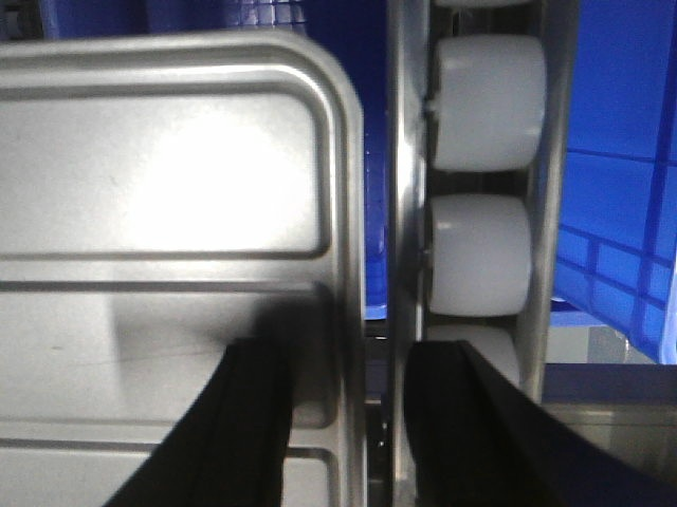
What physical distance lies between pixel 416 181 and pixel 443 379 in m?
0.043

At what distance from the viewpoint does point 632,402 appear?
7.72 inches

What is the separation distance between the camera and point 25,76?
0.108 metres

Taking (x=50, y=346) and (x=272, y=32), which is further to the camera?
(x=50, y=346)

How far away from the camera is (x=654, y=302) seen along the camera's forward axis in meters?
0.299

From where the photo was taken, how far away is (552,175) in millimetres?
114

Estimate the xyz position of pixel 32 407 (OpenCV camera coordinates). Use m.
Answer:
(-0.076, 0.043, 0.132)

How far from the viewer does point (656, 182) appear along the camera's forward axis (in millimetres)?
311

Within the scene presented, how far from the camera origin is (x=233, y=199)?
0.369 ft

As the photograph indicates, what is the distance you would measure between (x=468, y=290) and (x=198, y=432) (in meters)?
0.062

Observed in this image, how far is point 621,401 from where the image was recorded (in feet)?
0.650

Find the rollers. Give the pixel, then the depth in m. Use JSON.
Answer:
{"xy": [480, 99], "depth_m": 0.105}

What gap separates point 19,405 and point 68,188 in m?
0.059

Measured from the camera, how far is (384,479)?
0.441ft

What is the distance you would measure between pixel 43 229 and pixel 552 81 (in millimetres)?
114

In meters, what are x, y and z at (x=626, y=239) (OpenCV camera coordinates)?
(0.180, 0.002, 0.330)

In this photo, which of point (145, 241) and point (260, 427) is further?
point (145, 241)

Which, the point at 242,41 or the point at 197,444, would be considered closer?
the point at 197,444
